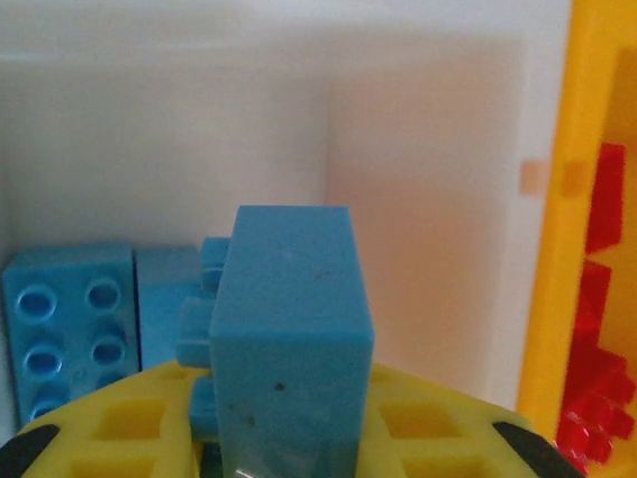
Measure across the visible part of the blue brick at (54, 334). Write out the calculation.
Actual span: about 3.1 cm
Opposite edges: (9, 337), (135, 329)
Span in pixels = sqrt((135 - 9)^2 + (337 - 329)^2) = 126 px
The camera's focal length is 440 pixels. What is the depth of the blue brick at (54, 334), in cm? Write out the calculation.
Distance = focal length * actual span / span in pixels = 440 * 3.1 / 126 = 10.8 cm
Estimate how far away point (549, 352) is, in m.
0.089
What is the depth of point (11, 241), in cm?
12.8
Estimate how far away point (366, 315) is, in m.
0.056
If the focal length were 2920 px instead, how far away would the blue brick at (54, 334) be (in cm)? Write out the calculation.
Distance = focal length * actual span / span in pixels = 2920 * 3.1 / 126 = 71.8 cm
